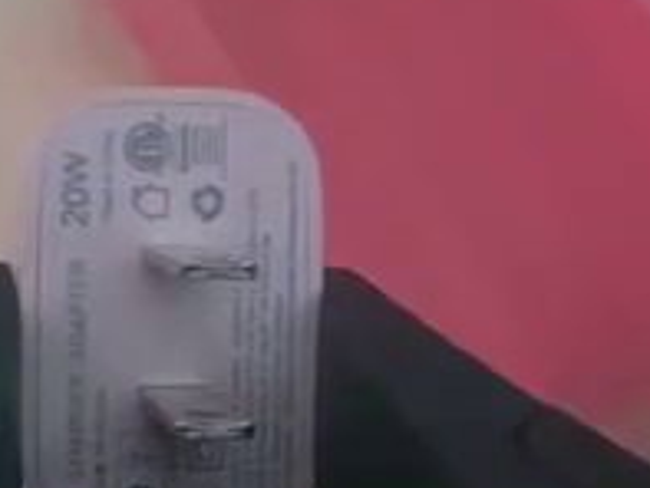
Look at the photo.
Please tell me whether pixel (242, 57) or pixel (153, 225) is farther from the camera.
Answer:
Pixel (242, 57).
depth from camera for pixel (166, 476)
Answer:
Somewhere near 9.8 centimetres.
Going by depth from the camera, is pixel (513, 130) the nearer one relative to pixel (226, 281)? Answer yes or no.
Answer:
No
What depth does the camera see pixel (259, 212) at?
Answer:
About 10.1 centimetres.
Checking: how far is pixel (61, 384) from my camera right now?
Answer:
I'd say 9.6 centimetres.
